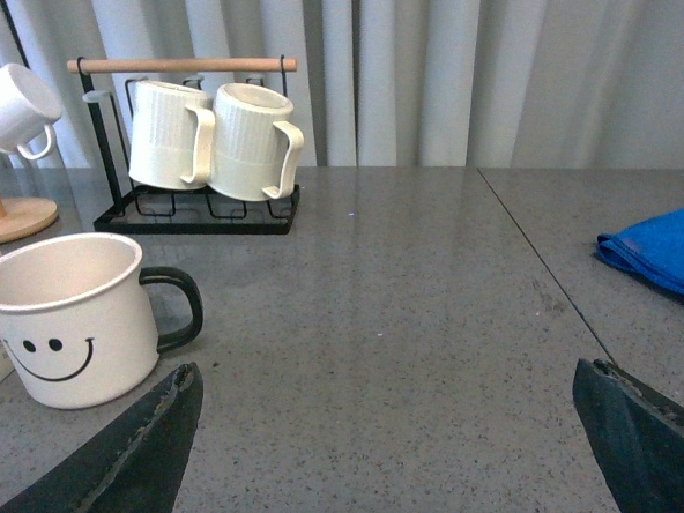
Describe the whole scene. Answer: A speckled grey surface holds several white mugs, including one with a smiley face and a black handle on the left and two resting on a black rack behind it. A piece of blue fabric lies at the right edge, and a pale curtain hangs in the background. Two dark gripper fingers reach in from the bottom of the view.
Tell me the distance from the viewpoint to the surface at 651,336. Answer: About 35.8 cm.
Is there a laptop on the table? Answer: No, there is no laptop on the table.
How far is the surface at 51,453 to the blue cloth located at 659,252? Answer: About 50.4 cm.
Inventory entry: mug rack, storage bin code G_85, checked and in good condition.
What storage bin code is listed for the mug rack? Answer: The storage bin code listed for the mug rack is G_85.
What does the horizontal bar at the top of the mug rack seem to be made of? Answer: The bar seems to be made of wood.
